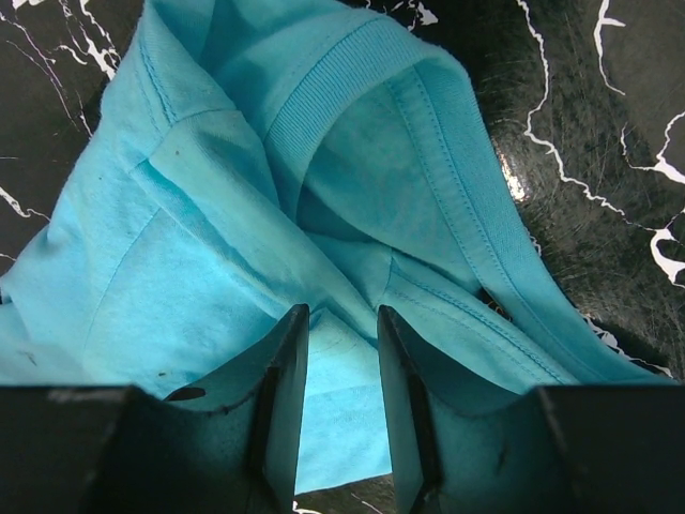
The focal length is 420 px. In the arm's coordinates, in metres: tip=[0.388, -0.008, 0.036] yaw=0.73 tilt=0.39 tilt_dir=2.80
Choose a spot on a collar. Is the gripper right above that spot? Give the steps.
Collar: at (353, 96)
Spot straight below the gripper: (345, 305)
Offset right in the picture ≈ 0.004 m
Offset up in the picture ≈ 0.073 m
Picture right, in the arm's axes = (cos(yaw), sin(yaw)) = (cos(0.73), sin(0.73)) = (0.745, 0.667)
Picture up, in the arm's axes = (-sin(yaw), cos(yaw)) = (-0.667, 0.745)
Move = offset right × picture right + offset up × picture up = 0.004 × (0.745, 0.667) + 0.073 × (-0.667, 0.745) = (-0.046, 0.057) m
New position = tip + move = (0.388, -0.008) + (-0.046, 0.057) = (0.342, 0.049) m
Length of the move = √((-0.046)² + 0.057²) = 0.073 m
Lined up (within 0.02 m)? 0.073 ≥ 0.02, so no
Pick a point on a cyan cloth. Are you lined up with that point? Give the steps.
Cyan cloth: at (215, 269)
Spot straight below the gripper: (345, 305)
Offset right in the picture ≈ -0.051 m
Offset up in the picture ≈ 0.009 m
Picture right, in the arm's axes = (cos(yaw), sin(yaw)) = (cos(0.73), sin(0.73)) = (0.745, 0.667)
Picture up, in the arm's axes = (-sin(yaw), cos(yaw)) = (-0.667, 0.745)
Move = offset right × picture right + offset up × picture up = -0.051 × (0.745, 0.667) + 0.009 × (-0.667, 0.745) = (-0.044, -0.027) m
New position = tip + move = (0.388, -0.008) + (-0.044, -0.027) = (0.344, -0.035) m
Length of the move = √((-0.044)² + (-0.027)²) = 0.052 m
Lined up (within 0.02 m)? 0.052 ≥ 0.02, so no
